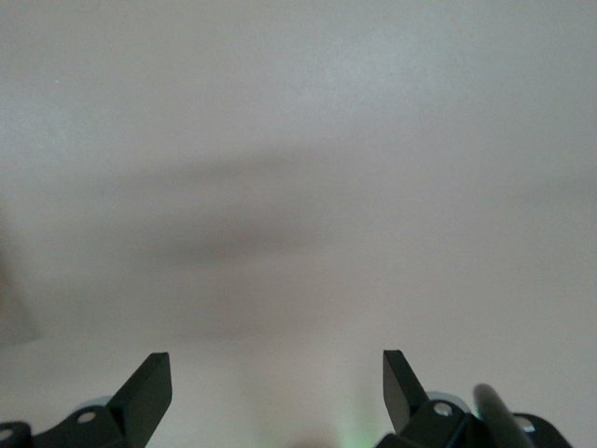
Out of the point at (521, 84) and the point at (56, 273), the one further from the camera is the point at (56, 273).
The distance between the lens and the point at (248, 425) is 62.7 centimetres.
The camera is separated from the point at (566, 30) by 43.8 centimetres.
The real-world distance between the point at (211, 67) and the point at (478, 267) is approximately 46.5 centimetres.
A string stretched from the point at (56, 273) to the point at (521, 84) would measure 70.8 centimetres.
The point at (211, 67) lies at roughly 45.7 centimetres from the camera.
